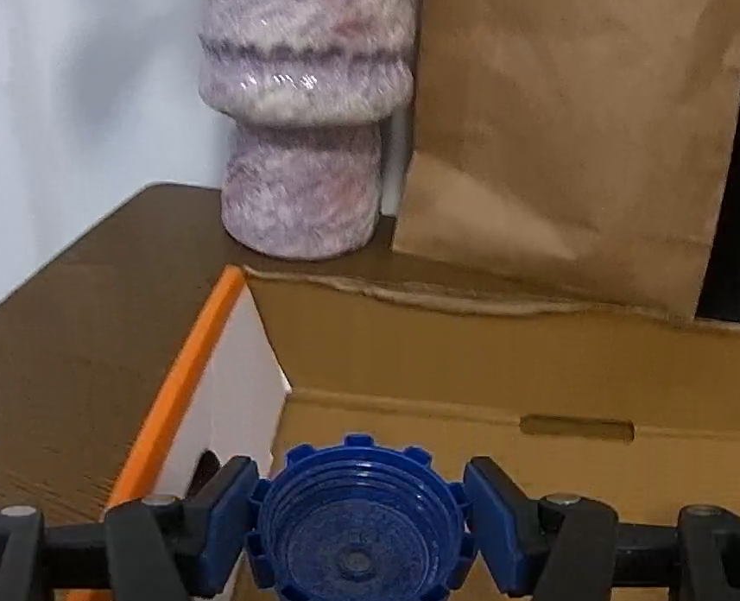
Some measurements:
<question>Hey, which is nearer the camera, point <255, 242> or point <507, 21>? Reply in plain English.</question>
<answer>For point <255, 242> versus point <507, 21>, closer to the camera is point <507, 21>.</answer>
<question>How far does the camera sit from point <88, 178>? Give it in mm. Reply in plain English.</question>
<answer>The range from the camera to point <88, 178> is 580 millimetres.</answer>
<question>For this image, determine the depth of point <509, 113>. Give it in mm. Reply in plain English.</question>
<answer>The range from the camera to point <509, 113> is 386 millimetres.</answer>
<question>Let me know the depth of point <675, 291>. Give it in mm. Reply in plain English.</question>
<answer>From where the picture was taken, point <675, 291> is about 394 millimetres away.</answer>
